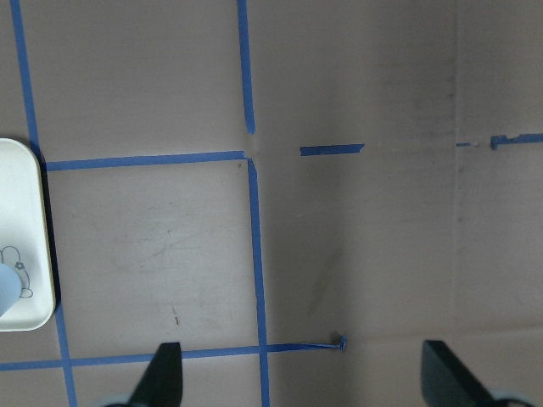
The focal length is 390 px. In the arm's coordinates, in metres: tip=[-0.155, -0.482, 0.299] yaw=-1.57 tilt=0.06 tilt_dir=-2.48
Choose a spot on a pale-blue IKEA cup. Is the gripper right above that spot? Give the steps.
Pale-blue IKEA cup: pixel (10, 280)
Where the gripper would land: (274, 214)
Error right in the image ~ -0.303 m
Error up in the image ~ -0.068 m
Image right, in the arm's axes = (cos(yaw), sin(yaw)) = (cos(-1.57), sin(-1.57)) = (0.001, -1.000)
Image up, in the arm's axes = (-sin(yaw), cos(yaw)) = (1.000, 0.001)
Move = error right * image right + error up * image up = -0.303 * (0.001, -1.000) + (-0.068) * (1.000, 0.001) = (-0.068, 0.303) m
Goal = tip + move = (-0.155, -0.482) + (-0.068, 0.303) = (-0.223, -0.179) m
Distance to move = sqrt((-0.068)**2 + 0.303**2) = 0.311 m
Lined up (within 0.02 m)? 0.311 >= 0.02, so no
